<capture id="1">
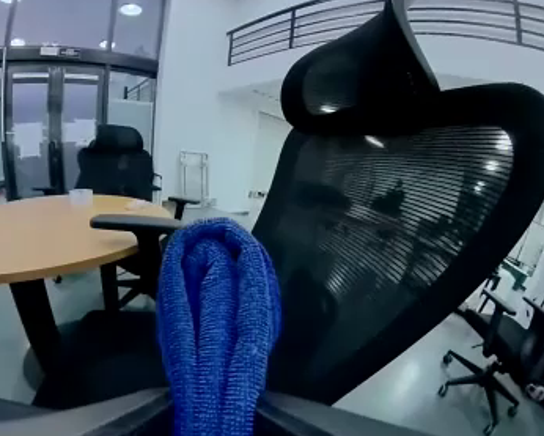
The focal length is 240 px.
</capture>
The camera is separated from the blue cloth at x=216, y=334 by 78 mm.
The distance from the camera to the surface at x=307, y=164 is 450 mm.
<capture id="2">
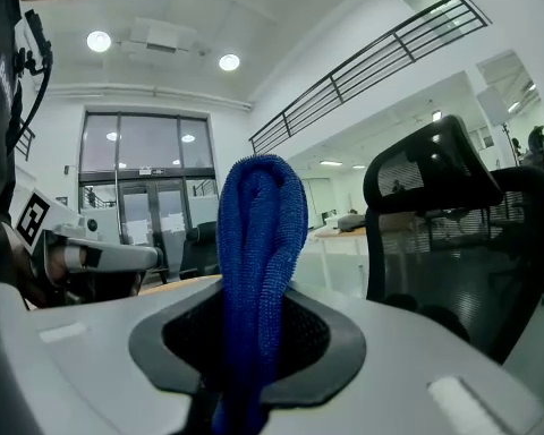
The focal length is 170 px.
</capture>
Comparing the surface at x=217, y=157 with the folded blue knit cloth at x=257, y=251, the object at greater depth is the surface at x=217, y=157.
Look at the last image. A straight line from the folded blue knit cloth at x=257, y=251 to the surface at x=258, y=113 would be 5691 mm long.
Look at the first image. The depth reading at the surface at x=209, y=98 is 4599 mm.
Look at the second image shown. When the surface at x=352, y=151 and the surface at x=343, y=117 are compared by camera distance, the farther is the surface at x=352, y=151.
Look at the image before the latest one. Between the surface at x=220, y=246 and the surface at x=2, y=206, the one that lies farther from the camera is the surface at x=2, y=206.
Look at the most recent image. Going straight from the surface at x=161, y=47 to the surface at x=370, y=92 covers 4121 mm.
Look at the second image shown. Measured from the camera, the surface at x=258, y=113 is 4742 mm away.
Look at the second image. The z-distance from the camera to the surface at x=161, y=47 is 1924 mm.
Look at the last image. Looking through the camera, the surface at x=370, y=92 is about 2361 mm away.
